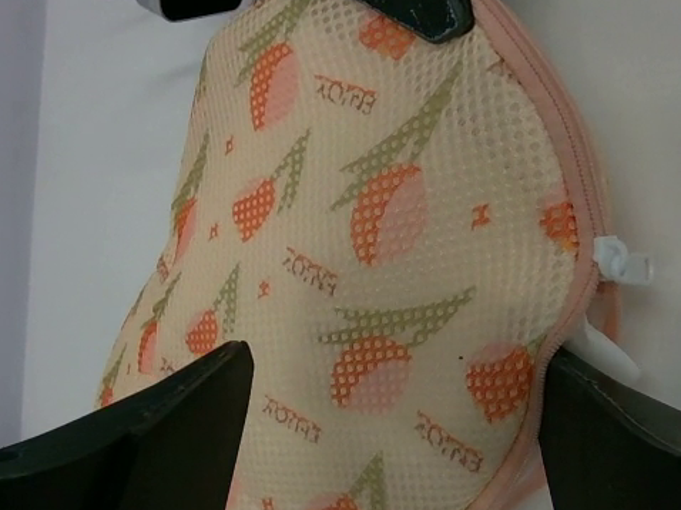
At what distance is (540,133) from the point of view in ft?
0.411

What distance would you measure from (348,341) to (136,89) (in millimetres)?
315

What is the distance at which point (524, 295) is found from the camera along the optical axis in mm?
124

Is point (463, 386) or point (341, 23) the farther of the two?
point (341, 23)

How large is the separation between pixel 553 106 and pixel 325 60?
6.9 cm

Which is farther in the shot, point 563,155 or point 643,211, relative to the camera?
point 643,211

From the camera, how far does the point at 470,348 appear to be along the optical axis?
0.130 m

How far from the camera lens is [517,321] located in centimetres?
12.4

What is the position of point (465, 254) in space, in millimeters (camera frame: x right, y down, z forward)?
(30, 0, 133)

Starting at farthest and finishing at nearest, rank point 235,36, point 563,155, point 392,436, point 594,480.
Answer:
point 235,36, point 392,436, point 563,155, point 594,480

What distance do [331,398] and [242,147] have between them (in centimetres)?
8.7

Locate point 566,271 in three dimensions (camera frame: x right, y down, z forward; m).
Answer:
(0.050, 0.004, 0.121)

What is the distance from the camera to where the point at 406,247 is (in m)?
0.142

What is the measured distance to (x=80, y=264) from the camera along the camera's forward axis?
463 mm

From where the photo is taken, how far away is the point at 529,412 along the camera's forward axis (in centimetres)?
12.5

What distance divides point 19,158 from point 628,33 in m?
0.587

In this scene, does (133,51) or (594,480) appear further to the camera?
(133,51)

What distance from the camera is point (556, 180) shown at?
123 mm

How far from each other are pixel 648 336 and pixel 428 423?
0.208ft

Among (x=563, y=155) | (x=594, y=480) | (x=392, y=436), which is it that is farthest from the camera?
(x=392, y=436)

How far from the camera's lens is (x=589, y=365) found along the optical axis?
0.116m

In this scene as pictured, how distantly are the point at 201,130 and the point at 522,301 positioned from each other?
138 mm

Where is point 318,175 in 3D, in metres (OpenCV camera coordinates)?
(-0.006, -0.022, 0.161)
